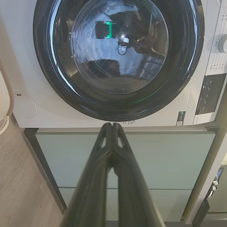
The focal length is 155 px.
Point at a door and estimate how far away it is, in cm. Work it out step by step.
Location: (47, 63)
Edge pixels: (38, 61), (198, 61)
Size in the image = 198 - 38 = 160 px
True size ~ 48.3 cm
Depth = focal length * true size / size in the image = 155 * 48.3 / 160 = 46.8 cm
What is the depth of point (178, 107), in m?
0.56
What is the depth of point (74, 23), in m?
0.46
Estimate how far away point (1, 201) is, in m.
0.61
